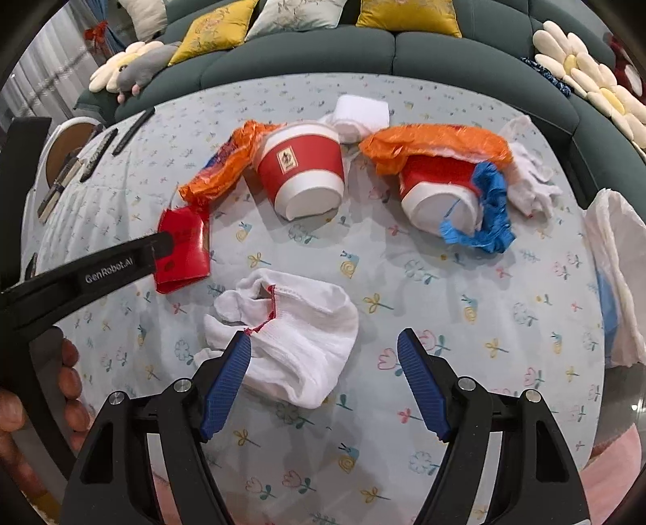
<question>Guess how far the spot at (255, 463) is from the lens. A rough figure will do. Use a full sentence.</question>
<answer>From where the picture was taken, the spot at (255, 463) is about 13cm away.</answer>
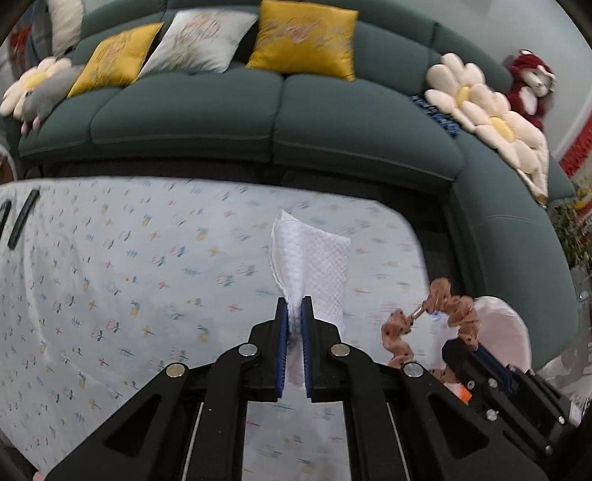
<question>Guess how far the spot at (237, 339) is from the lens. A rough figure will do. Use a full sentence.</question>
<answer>From where the picture was taken, the spot at (237, 339) is about 24cm away.</answer>
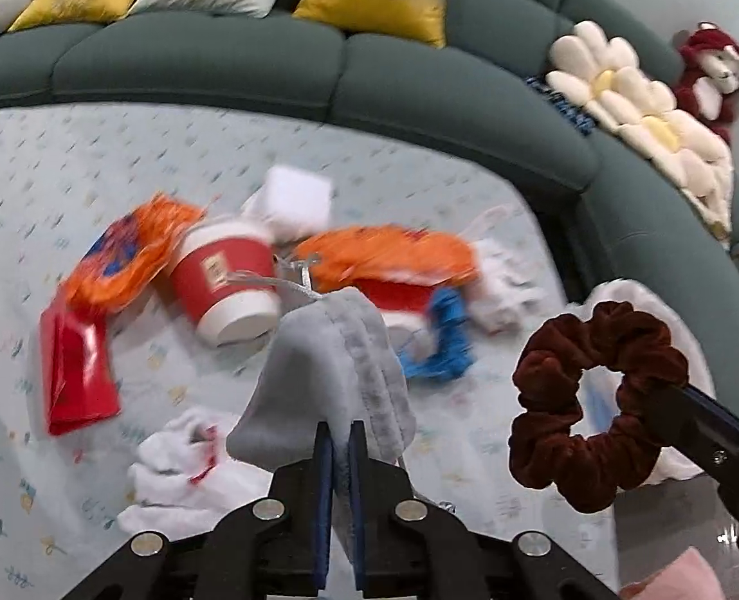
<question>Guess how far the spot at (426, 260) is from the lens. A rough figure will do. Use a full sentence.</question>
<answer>From where the picture was taken, the spot at (426, 260) is about 29cm away.</answer>
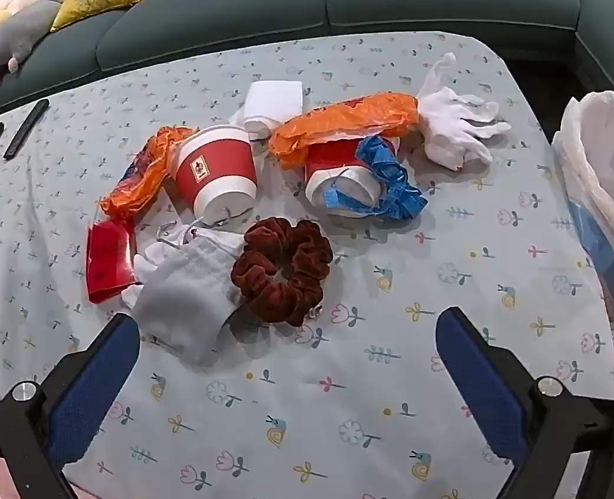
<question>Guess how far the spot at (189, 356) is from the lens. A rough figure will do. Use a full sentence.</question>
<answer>From where the picture was taken, the spot at (189, 356) is about 25cm away.</answer>
